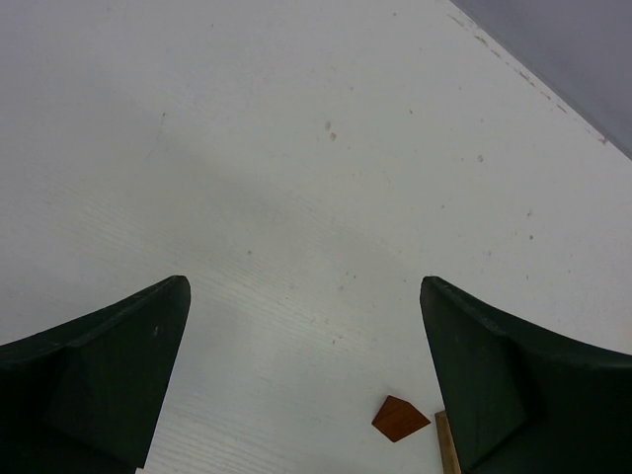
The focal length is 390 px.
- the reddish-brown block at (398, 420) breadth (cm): 3
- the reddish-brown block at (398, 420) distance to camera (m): 0.33
